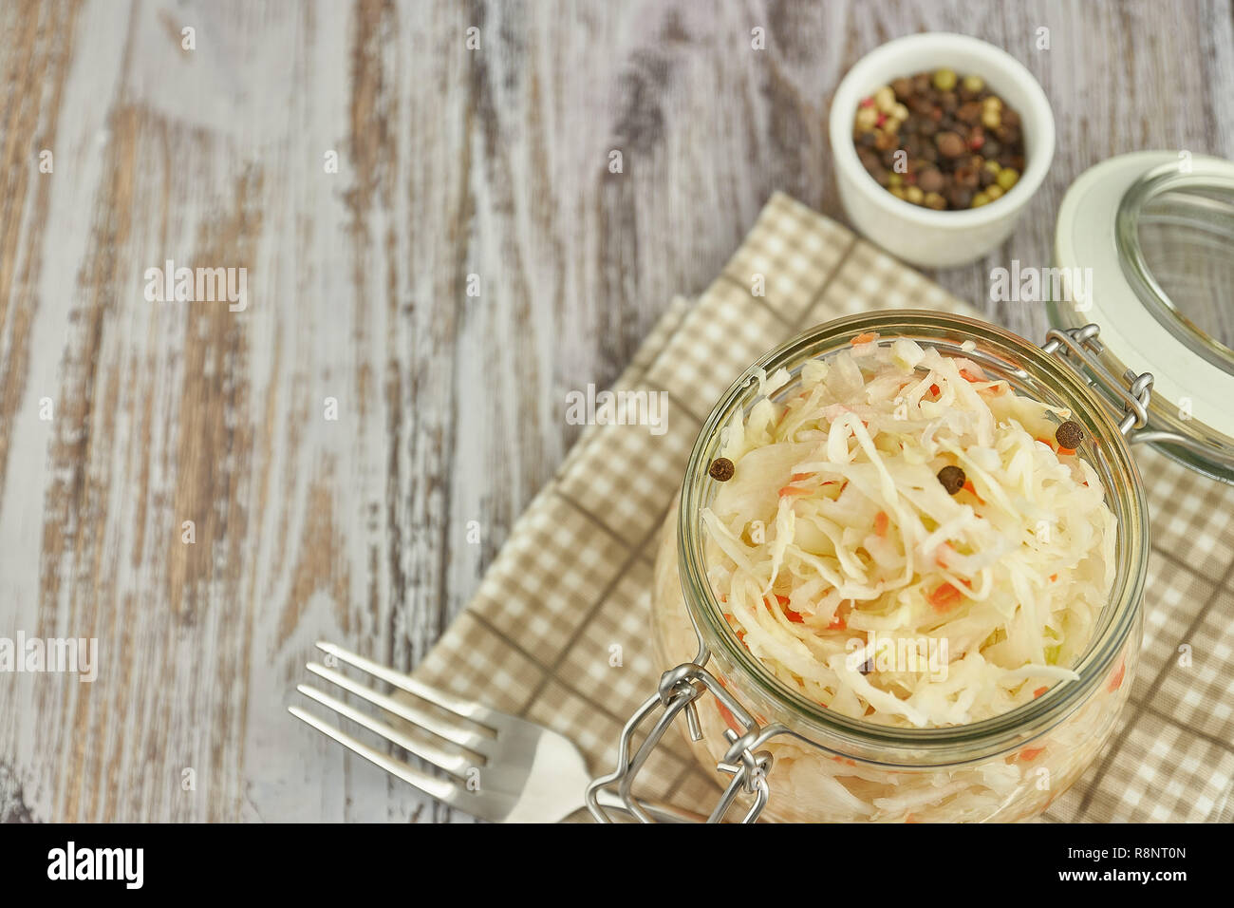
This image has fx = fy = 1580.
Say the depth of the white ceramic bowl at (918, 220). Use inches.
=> 17.4 inches
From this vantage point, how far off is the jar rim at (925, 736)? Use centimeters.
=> 31.5 centimeters
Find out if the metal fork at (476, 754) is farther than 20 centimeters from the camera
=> yes
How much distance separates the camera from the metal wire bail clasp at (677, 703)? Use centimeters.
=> 34.1 centimeters
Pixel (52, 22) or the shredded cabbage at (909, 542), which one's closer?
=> the shredded cabbage at (909, 542)
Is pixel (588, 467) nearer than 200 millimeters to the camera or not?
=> no
